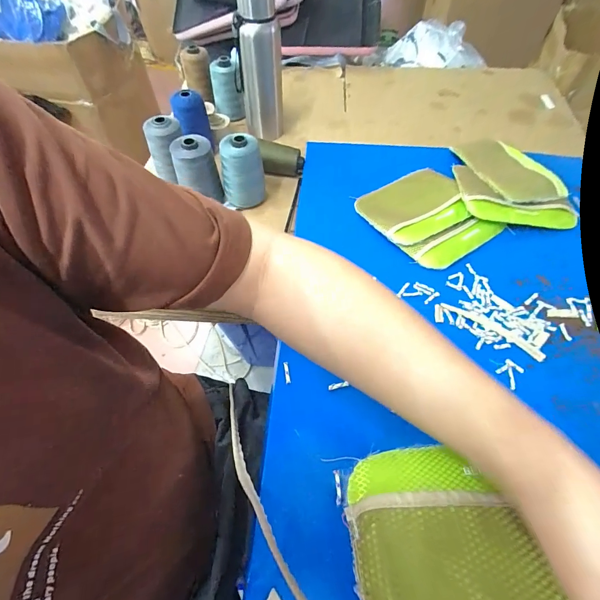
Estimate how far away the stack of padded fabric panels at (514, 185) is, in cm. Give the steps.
Opposite edges: (451, 149), (577, 224)
True span ≈ 26.5 cm
Span in the image = sqrt((577 - 451)^2 + (224 - 149)^2) = 147 px
Focal length ≈ 330 px
Depth = focal length * true span / span in the image = 330 * 26.5 / 147 = 59.5 cm
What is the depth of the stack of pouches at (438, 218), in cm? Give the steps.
Opposite edges: (354, 203), (504, 228)
True span ≈ 25.4 cm
Span in the image = sqrt((504 - 354)^2 + (228 - 203)^2) = 152 px
Depth = focal length * true span / span in the image = 330 * 25.4 / 152 = 55.1 cm
